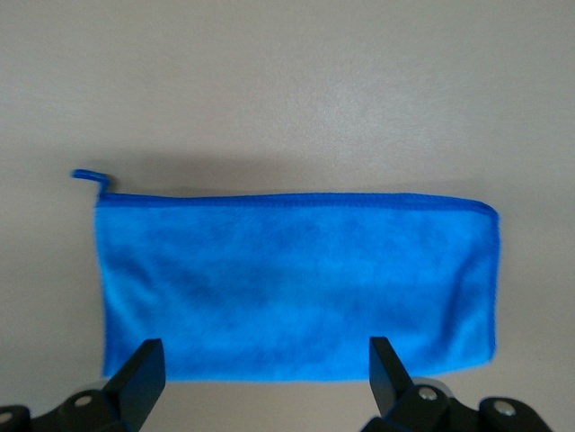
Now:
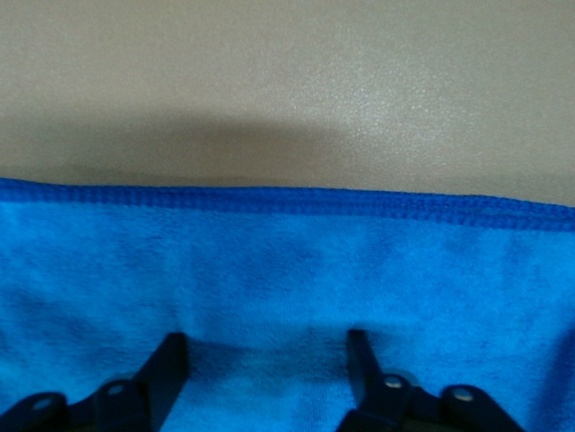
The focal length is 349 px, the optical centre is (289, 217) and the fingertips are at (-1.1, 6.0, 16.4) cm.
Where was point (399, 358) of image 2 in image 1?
[367, 285]
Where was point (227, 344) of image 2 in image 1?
[271, 283]
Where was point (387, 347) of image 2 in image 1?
[360, 280]
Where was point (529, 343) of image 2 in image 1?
[439, 274]
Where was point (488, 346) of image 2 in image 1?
[416, 277]
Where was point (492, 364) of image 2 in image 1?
[420, 287]
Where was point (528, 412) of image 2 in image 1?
[441, 314]
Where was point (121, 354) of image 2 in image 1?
[210, 289]
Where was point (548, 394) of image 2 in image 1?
[451, 302]
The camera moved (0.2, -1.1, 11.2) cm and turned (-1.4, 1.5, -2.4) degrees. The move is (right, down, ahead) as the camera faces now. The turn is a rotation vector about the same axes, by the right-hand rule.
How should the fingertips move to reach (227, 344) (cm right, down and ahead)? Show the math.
Same point in image 1: (271, 283)
Lens distortion: small
With the camera's turn undone = (271, 283) rotated by (1.4, -1.5, 2.4) degrees = (259, 273)
Shift in y = 273 − 344 = -71 px
Pixels from centre = 273 − 217 = 56 px
Depth = (focal length × move down − pixels from centre × move ahead) / shift = (349 × (-1.1) − 56 × 11.2) / (-71) = (-383.9 − 627.2) / (-71) = -1011.1 / (-71) = 14.2 cm
Right of the camera = (x − centre x) × depth / focal length = (227 − 289) × 14.2 / 349 = -2.5 cm
Down from the camera = (y − centre y) × depth / focal length = (344 − 217) × 14.2 / 349 = 5.2 cm
From the fingertips = (right, down, depth) − fingertips = (-2.5, 5.2, 14.2) − (-1.1, 6.0, 16.4) = (-1.4, -0.8, -2.2) cm
Between the fingers? maybe
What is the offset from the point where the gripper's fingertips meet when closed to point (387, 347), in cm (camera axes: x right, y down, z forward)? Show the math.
Same point in image 1: (360, 280)
Lens distortion: small
With the camera's turn undone = (360, 280) rotated by (1.4, -1.5, 2.4) degrees = (348, 274)
Shift in y = 274 − 347 = -73 px
Pixels from centre = 274 − 217 = 57 px
Depth = (focal length × move down − pixels from centre × move ahead) / shift = (349 × (-1.1) − 57 × 11.2) / (-73) = (-383.9 − 638.4) / (-73) = -1022.3 / (-73) = 14.0 cm
Right of the camera = (x − centre x) × depth / focal length = (387 − 289) × 14.0 / 349 = 3.9 cm
Down from the camera = (y − centre y) × depth / focal length = (347 − 217) × 14.0 / 349 = 5.2 cm
From the fingertips = (right, down, depth) − fingertips = (3.9, 5.2, 14.0) − (-1.1, 6.0, 16.4) = (5.0, -0.8, -2.4) cm
Between the fingers? no
